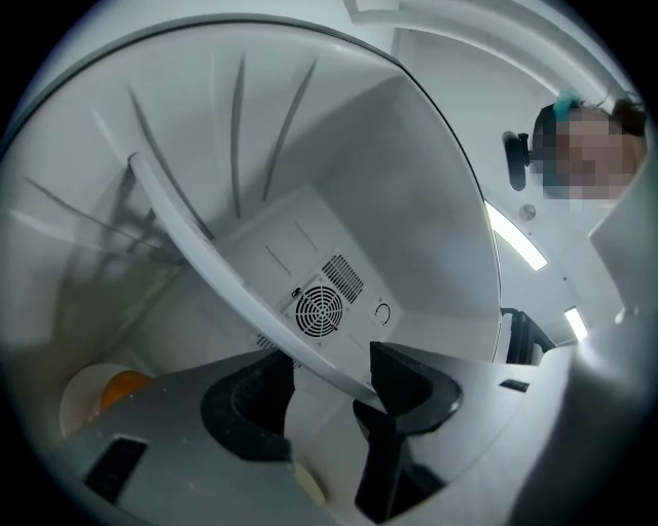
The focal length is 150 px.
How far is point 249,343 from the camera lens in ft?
0.59

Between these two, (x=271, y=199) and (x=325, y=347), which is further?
(x=325, y=347)

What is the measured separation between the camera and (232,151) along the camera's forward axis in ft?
0.24

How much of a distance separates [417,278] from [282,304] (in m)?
0.22

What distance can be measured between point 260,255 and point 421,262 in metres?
0.23

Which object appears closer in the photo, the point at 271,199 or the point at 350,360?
the point at 271,199

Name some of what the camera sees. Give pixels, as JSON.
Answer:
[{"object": "shelf", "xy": [207, 258]}]

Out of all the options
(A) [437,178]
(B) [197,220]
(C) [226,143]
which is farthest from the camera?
(A) [437,178]

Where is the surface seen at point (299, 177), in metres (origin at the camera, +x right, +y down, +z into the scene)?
(-0.040, -0.117, 0.188)

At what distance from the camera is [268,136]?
0.272 feet

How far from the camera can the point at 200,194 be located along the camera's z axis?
0.273ft

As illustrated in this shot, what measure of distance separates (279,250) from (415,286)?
0.24 meters

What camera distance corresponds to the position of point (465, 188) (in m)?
0.12

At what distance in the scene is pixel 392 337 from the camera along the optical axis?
299 millimetres

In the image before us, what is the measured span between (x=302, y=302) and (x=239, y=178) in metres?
0.17

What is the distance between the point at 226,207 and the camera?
0.414 feet

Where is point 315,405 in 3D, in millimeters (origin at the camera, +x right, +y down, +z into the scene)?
(-24, 224, 197)

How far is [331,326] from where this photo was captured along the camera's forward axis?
0.23m
